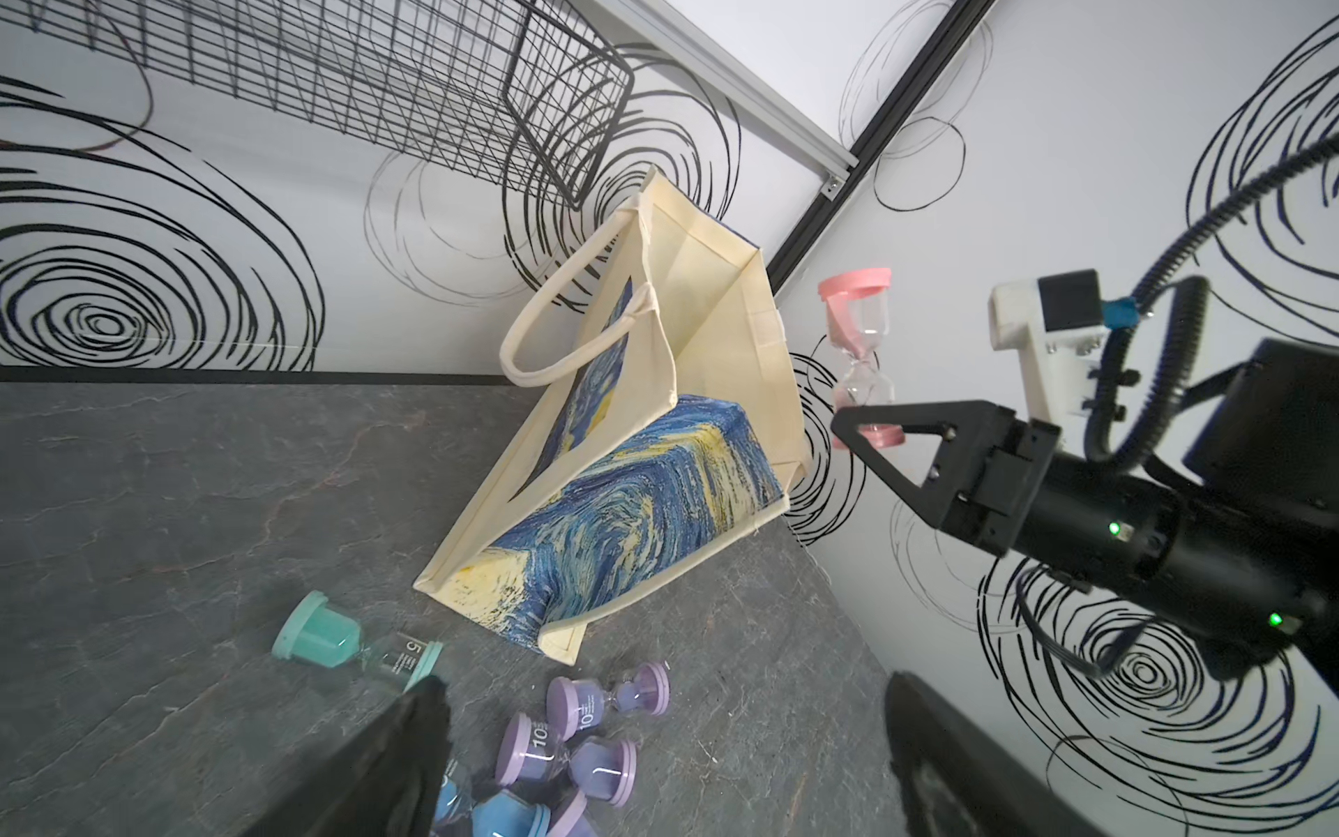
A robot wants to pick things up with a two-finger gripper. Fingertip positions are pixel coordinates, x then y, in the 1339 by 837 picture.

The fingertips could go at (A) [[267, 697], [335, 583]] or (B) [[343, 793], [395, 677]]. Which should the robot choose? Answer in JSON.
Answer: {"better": "A", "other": "finger_hits_object"}

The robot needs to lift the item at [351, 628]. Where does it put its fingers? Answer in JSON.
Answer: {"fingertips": [[347, 683], [370, 627]]}

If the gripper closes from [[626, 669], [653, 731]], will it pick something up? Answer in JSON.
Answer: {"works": false, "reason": "blocked"}

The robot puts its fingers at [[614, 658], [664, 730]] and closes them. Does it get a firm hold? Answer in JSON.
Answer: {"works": false, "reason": "blocked"}

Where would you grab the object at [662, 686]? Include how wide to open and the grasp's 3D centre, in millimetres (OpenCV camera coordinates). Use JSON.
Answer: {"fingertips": [[635, 661], [646, 734]], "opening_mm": 59, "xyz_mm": [-23, 241, 442]}

